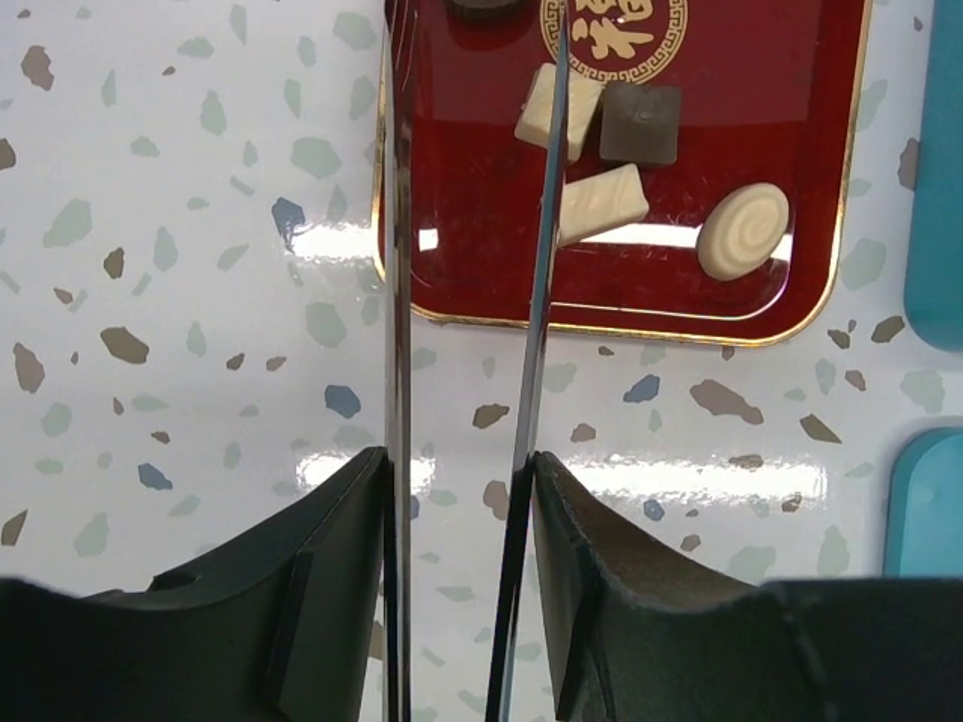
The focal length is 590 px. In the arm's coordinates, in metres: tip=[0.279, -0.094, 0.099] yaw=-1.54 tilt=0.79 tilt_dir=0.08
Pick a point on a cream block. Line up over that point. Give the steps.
Cream block: at (607, 202)
Spot straight below the gripper: (478, 416)
Error right in the picture ≈ 0.046 m
Error up in the picture ≈ 0.080 m
Picture right, in the arm's axes = (cos(yaw), sin(yaw)) = (cos(-1.54), sin(-1.54)) = (0.031, -1.000)
Picture up, in the arm's axes = (-sin(yaw), cos(yaw)) = (1.000, 0.031)
Move = error right × picture right + error up × picture up = 0.046 × (0.031, -1.000) + 0.080 × (1.000, 0.031) = (0.081, -0.044) m
Target = tip + move = (0.279, -0.094) + (0.081, -0.044) = (0.360, -0.138) m
Length of the move = √(0.081² + (-0.044)²) = 0.092 m
Already lined up (within 0.02 m)? 0.092 ≥ 0.02, so no
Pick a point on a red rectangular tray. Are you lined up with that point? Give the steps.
Red rectangular tray: at (768, 71)
Spot straight below the gripper: (478, 416)
Error right in the picture ≈ 0.110 m
Error up in the picture ≈ 0.133 m
Picture right, in the arm's axes = (cos(yaw), sin(yaw)) = (cos(-1.54), sin(-1.54)) = (0.031, -1.000)
Picture up, in the arm's axes = (-sin(yaw), cos(yaw)) = (1.000, 0.031)
Move = error right × picture right + error up × picture up = 0.110 × (0.031, -1.000) + 0.133 × (1.000, 0.031) = (0.136, -0.106) m
Target = tip + move = (0.279, -0.094) + (0.136, -0.106) = (0.415, -0.200) m
Length of the move = √(0.136² + (-0.106)²) = 0.172 m
Lined up (within 0.02 m)? 0.172 ≥ 0.02, so no
